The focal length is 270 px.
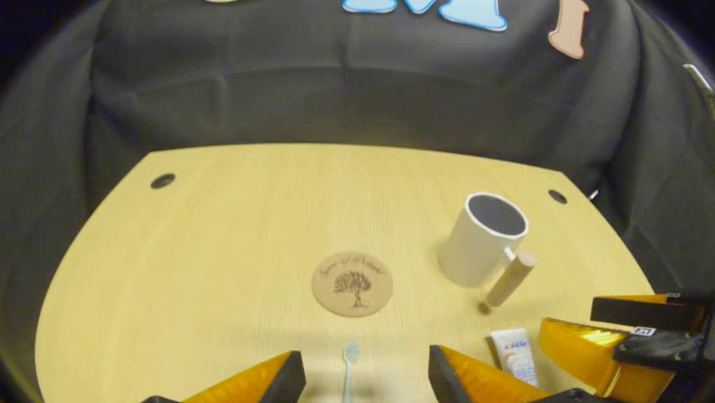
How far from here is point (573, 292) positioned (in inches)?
11.62

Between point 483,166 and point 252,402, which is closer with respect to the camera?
point 252,402

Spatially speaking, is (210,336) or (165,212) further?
(165,212)

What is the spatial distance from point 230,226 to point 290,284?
148 millimetres

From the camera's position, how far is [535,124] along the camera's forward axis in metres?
0.61

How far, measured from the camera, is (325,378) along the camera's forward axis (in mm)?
194

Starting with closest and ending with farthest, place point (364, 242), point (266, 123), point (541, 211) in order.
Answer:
1. point (364, 242)
2. point (541, 211)
3. point (266, 123)

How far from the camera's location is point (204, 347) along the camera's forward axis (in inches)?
7.92

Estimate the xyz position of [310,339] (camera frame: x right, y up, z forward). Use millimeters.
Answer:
(-49, -153, 229)

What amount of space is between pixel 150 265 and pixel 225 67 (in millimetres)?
512

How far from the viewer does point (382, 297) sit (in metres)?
0.28

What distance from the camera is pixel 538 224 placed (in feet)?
1.43

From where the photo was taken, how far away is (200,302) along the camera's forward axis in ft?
0.81

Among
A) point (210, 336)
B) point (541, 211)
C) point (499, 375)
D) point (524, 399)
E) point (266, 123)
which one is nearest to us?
point (524, 399)

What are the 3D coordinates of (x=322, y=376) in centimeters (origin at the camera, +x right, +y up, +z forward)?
(-3.5, -18.1, 19.6)

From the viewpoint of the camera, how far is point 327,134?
0.63m

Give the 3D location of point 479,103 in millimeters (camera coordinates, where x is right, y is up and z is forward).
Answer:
(297, 291, 584)

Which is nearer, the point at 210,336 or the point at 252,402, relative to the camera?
the point at 252,402

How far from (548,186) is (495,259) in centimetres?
50.9

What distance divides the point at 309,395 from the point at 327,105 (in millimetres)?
606

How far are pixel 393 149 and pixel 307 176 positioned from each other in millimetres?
243

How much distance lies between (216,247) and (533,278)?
454mm

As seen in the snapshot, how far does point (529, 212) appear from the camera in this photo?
46.7 cm
